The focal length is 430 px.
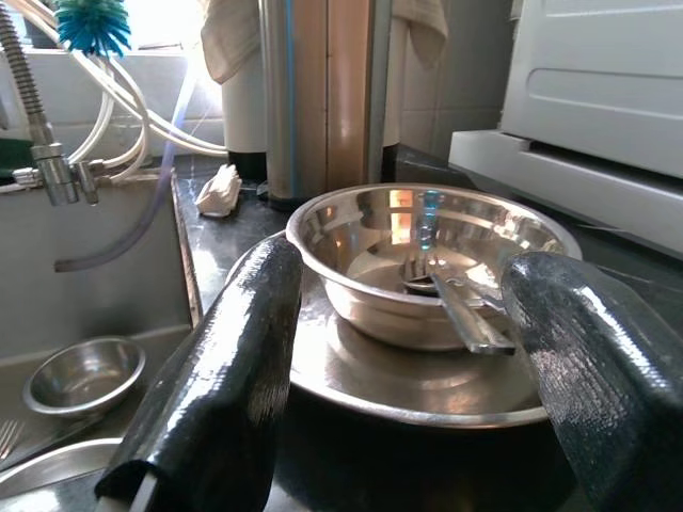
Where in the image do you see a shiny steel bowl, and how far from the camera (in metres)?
(426,256), 0.268 metres

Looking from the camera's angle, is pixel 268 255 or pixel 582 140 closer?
pixel 268 255

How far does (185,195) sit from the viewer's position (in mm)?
428

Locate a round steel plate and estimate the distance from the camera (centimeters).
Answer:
(415, 380), 19.5 centimeters

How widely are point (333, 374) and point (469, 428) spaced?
75 millimetres

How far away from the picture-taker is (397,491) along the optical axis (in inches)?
5.77

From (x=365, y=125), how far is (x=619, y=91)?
251 millimetres

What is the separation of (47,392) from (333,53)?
472 millimetres

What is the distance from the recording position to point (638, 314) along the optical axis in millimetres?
65

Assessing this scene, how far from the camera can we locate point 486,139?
568 mm

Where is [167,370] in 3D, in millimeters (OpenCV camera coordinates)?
(-25, 17, 60)

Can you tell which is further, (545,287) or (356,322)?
(356,322)

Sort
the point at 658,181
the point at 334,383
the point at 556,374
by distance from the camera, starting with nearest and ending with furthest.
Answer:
the point at 556,374 → the point at 334,383 → the point at 658,181

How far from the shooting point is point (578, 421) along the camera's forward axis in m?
0.070

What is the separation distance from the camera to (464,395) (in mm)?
185

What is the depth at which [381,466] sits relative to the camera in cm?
15.5

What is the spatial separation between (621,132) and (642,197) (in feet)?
0.221

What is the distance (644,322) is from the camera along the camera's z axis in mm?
63

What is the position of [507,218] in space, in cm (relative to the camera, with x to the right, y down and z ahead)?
(9.7, -1.8, 25.1)
